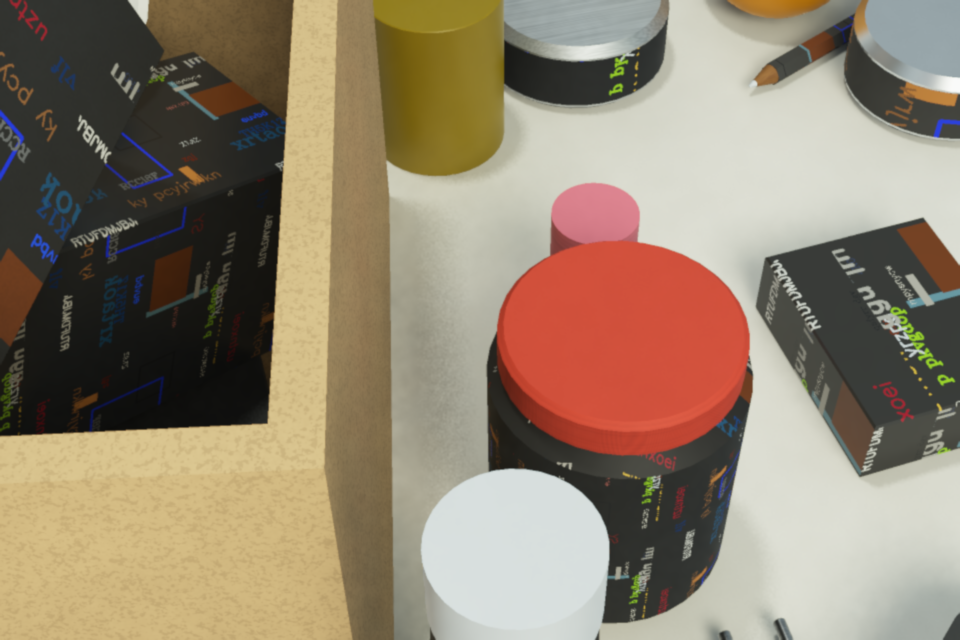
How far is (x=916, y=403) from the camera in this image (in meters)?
0.500

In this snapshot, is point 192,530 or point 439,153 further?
point 439,153

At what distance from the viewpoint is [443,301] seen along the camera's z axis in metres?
0.576

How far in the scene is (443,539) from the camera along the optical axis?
23.0 centimetres

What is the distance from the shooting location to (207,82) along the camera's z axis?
46.6cm

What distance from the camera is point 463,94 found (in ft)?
1.945

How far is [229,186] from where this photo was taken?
42.6 cm

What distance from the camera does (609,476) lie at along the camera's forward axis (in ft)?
1.347

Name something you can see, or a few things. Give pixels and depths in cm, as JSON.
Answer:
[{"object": "jar", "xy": [627, 406], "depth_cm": 40.2}, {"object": "pencil", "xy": [804, 54], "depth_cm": 66.0}]

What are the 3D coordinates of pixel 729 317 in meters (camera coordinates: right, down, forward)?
(0.074, -0.001, 0.423)

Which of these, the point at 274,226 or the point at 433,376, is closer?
the point at 274,226

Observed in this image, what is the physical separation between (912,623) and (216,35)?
1.063ft

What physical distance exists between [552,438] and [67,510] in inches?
7.19

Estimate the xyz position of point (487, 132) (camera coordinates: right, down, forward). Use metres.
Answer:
(0.003, -0.081, 0.618)

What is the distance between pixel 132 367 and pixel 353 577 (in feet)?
0.521

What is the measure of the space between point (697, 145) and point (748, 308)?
0.097 meters

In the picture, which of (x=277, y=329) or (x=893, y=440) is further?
(x=893, y=440)

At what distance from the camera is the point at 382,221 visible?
1.758ft
